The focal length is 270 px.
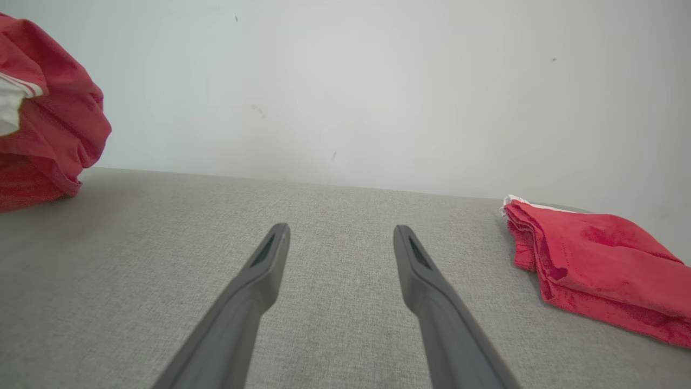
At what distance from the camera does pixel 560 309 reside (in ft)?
0.672

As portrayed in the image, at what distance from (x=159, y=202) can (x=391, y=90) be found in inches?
16.76

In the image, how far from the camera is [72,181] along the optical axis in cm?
30.8

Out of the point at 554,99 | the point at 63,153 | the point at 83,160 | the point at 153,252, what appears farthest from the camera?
the point at 554,99

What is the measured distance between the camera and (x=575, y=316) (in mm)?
200

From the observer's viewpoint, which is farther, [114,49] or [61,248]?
[114,49]

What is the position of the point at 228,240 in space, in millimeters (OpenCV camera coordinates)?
(-118, 25, 263)

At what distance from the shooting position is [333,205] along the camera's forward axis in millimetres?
341

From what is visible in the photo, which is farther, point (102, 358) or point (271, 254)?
point (102, 358)

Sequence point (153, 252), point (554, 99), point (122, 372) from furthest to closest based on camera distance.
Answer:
1. point (554, 99)
2. point (153, 252)
3. point (122, 372)

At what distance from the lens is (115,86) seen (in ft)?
1.861

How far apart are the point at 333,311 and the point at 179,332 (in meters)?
0.107

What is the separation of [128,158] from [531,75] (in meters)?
0.907

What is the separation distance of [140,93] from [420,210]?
25.66 inches

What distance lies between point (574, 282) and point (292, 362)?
0.211 metres

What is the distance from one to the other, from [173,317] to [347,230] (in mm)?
172

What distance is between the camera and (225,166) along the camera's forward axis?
24.46 inches

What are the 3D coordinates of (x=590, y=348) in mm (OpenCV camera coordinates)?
(173, 95, 178)

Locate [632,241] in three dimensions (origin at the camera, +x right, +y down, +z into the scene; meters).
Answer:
(0.281, 0.026, 0.245)

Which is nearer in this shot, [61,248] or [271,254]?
[271,254]

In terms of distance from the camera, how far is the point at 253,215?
0.307m

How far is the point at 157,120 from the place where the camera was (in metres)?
0.591

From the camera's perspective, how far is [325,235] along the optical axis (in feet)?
0.905
